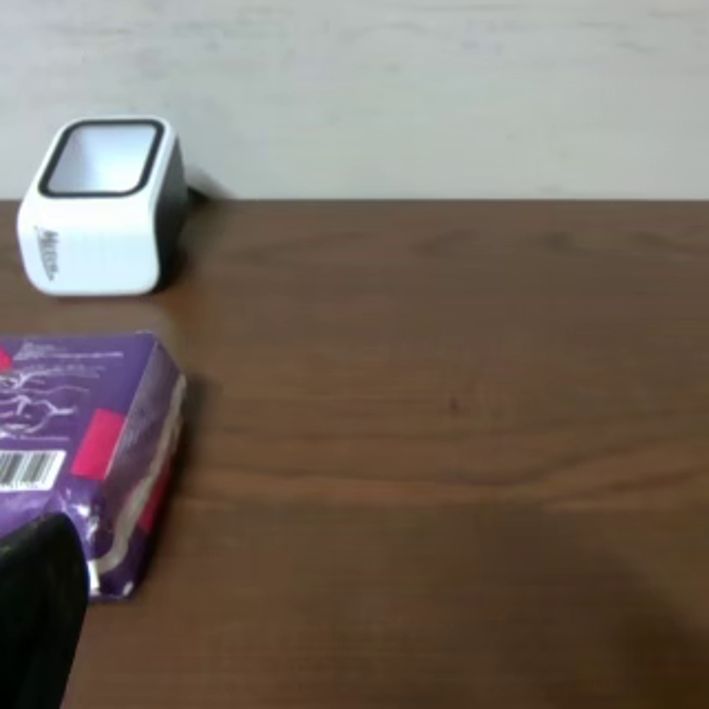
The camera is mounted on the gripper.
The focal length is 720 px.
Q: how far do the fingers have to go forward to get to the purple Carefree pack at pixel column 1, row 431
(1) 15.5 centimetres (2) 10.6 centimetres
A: (1)
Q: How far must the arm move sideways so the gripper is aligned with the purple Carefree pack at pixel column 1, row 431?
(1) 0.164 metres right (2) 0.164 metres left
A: (2)
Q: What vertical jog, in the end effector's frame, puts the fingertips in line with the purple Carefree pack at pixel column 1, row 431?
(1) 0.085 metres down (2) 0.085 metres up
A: (1)
